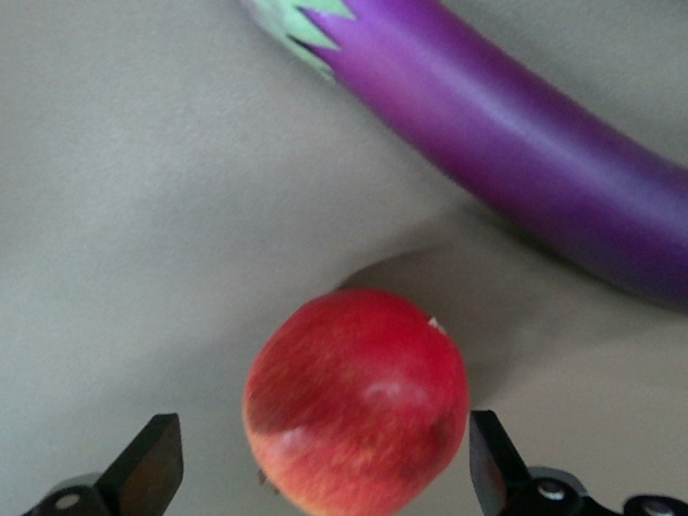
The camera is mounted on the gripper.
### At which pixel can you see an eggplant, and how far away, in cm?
x=531, y=151, 13 centimetres

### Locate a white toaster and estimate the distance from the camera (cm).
This photo doesn't show any white toaster.

